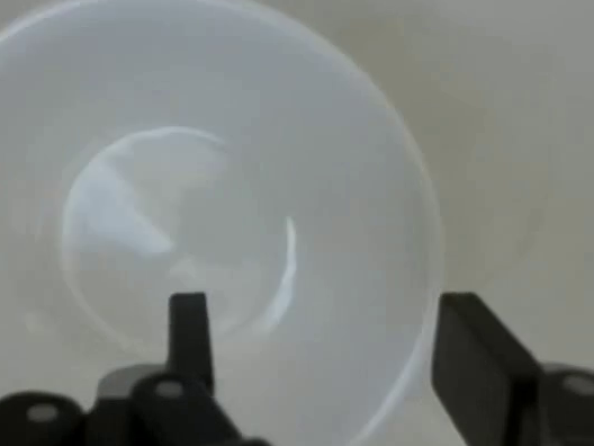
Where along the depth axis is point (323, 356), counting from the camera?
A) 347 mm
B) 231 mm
B) 231 mm
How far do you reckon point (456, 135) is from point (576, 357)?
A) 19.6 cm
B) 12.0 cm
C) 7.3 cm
C) 7.3 cm
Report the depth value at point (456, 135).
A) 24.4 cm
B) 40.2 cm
A) 24.4 cm
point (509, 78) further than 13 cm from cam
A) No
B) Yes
B) Yes
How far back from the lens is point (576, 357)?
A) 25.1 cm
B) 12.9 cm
A) 25.1 cm
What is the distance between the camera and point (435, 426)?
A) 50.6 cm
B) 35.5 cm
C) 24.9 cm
C) 24.9 cm
